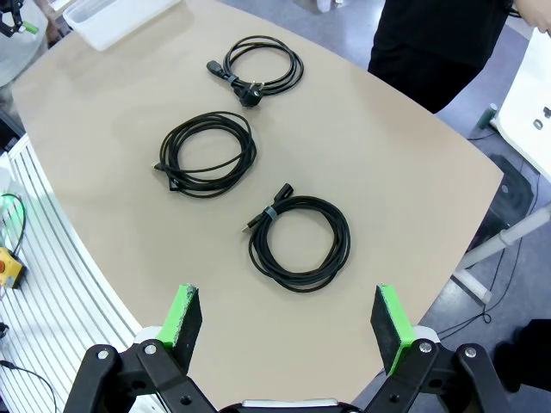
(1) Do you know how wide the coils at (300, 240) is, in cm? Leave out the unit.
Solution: 13.4
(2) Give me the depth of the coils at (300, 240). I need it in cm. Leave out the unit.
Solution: 44.0
